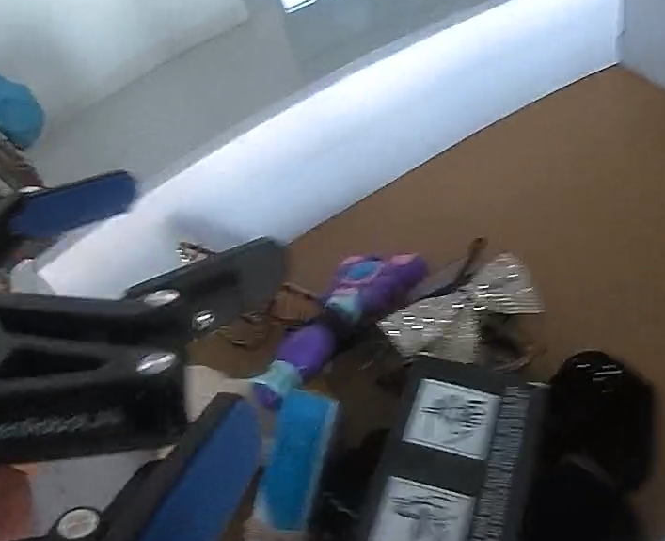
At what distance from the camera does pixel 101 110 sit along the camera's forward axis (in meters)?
1.887

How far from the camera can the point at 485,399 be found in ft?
0.664

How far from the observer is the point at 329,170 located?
1.159 feet

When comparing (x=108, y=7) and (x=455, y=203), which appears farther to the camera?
(x=108, y=7)

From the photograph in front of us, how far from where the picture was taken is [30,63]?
160.8cm

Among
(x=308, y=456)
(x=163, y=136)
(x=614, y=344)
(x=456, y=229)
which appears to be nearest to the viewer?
(x=308, y=456)

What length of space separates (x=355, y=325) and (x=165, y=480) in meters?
0.190

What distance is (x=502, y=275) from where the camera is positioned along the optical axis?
9.60 inches

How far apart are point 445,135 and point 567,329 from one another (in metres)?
0.163

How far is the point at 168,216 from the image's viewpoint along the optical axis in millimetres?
318

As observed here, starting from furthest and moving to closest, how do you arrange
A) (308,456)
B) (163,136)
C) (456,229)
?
(163,136) → (456,229) → (308,456)

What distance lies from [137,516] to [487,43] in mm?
344

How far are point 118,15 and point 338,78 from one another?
5.433 ft

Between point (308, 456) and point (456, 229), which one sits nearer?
point (308, 456)

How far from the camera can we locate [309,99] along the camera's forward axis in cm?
32.3

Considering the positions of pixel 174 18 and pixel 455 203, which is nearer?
pixel 455 203

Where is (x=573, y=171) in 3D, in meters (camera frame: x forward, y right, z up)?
(0.335, 0.149, 0.062)

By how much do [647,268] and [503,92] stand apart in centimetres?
16.2

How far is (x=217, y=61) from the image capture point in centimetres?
182.6

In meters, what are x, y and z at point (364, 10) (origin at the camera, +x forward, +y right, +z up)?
(1.805, 0.072, 0.861)

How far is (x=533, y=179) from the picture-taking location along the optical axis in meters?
0.342

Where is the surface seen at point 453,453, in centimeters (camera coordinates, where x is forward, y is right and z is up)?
(19.4, 4.0, -6.5)

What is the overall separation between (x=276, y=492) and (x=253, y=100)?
151.4 centimetres
